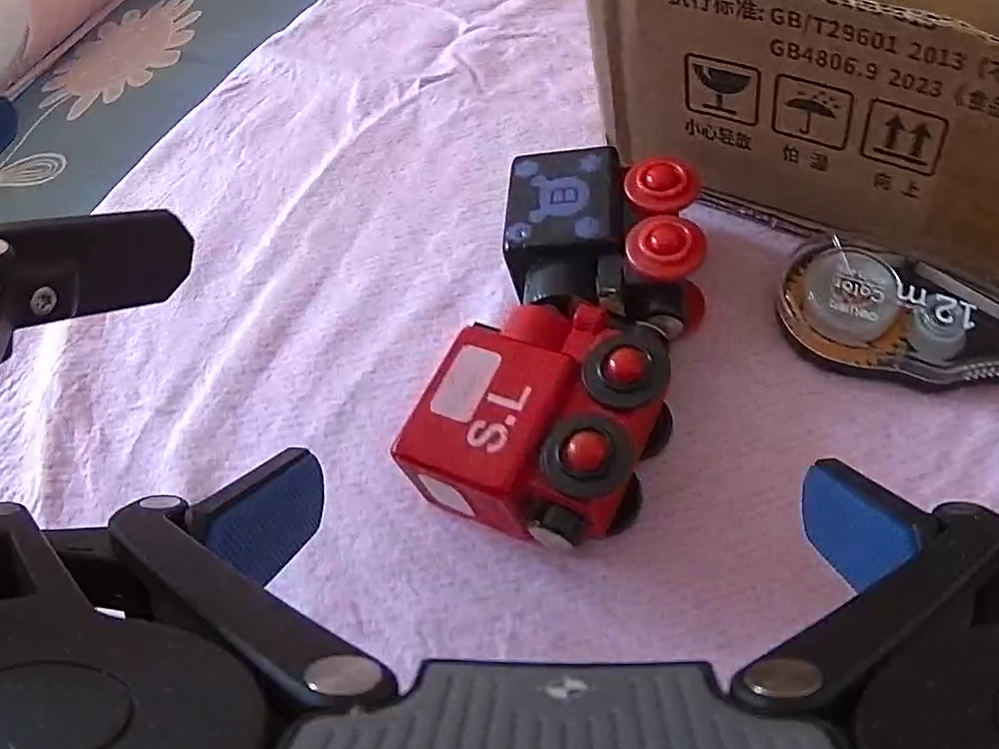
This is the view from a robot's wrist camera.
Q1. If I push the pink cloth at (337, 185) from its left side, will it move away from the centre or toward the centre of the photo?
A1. toward the centre

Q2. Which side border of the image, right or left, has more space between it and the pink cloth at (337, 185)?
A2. right

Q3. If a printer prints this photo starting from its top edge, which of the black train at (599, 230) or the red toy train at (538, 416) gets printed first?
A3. the black train

